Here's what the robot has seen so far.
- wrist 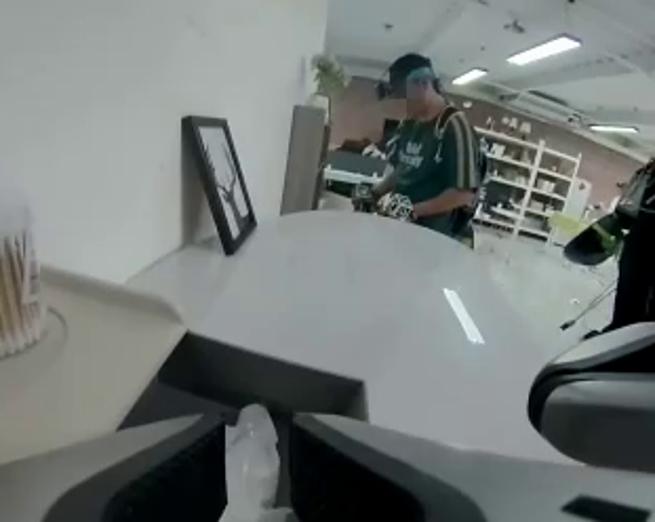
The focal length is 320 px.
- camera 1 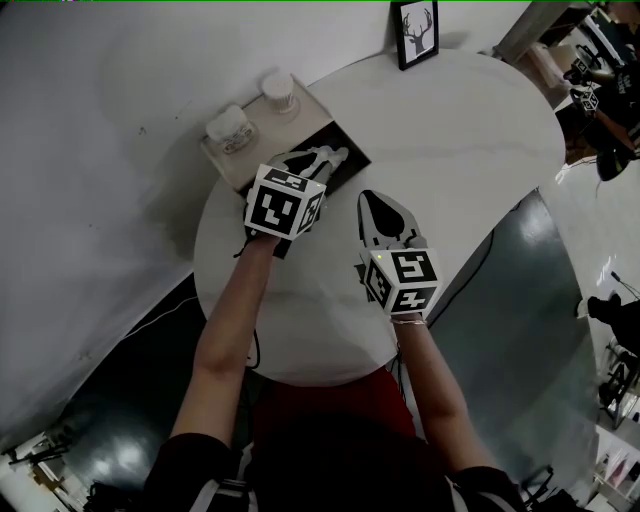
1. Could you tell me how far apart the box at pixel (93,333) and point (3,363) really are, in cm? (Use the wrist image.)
5.3 centimetres
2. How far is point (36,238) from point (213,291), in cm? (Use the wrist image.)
20.0 centimetres
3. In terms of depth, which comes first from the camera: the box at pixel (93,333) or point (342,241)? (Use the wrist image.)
the box at pixel (93,333)
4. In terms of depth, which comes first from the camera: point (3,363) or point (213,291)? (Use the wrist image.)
point (3,363)
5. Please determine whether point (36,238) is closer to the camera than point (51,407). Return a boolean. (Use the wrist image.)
false
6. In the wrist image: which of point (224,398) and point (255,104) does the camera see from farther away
point (255,104)
